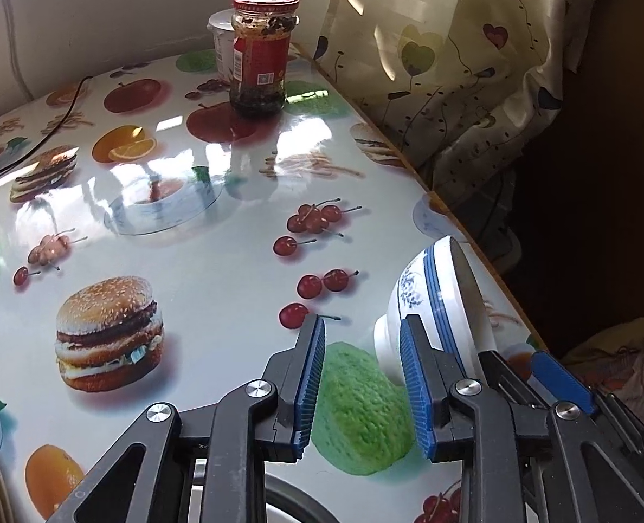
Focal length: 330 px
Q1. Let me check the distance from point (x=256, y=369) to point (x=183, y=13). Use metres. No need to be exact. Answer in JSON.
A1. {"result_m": 0.51}

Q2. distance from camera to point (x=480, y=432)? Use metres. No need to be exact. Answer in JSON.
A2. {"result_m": 0.06}

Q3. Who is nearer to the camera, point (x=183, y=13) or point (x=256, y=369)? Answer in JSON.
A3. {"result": "point (x=256, y=369)"}

